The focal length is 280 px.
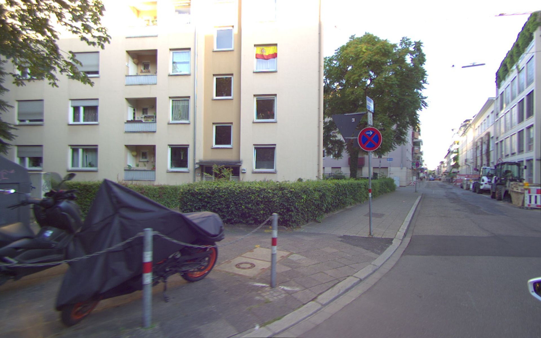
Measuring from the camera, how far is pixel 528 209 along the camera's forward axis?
1259cm

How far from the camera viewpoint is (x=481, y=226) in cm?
844

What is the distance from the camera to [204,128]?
16.5 metres

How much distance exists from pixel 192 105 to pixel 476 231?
47.7 ft

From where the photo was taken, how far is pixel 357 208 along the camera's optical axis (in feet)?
39.1

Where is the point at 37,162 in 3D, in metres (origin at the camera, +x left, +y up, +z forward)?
(16.59, 0.54, 19.54)

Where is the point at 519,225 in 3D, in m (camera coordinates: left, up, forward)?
(-7.80, -1.65, 8.78)

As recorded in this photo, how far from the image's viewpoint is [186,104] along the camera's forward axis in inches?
657

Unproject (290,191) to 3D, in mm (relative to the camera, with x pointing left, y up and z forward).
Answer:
(-487, -520, 7455)

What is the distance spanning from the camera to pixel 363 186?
16.1 meters

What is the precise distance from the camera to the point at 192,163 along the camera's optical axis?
1619 centimetres

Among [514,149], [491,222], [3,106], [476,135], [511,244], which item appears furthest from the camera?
[476,135]

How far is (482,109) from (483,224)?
173 ft

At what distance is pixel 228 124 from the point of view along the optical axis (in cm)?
1894

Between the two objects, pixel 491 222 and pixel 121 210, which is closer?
pixel 121 210

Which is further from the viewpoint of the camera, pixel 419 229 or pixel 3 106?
pixel 3 106

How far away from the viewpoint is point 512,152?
104 ft

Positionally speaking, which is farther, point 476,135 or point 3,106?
point 476,135

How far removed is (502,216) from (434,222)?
3392 mm

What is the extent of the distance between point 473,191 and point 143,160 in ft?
92.5

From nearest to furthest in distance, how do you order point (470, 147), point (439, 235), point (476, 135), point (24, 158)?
point (439, 235), point (24, 158), point (476, 135), point (470, 147)

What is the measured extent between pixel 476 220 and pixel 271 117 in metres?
10.6

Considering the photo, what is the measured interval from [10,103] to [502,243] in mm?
25567
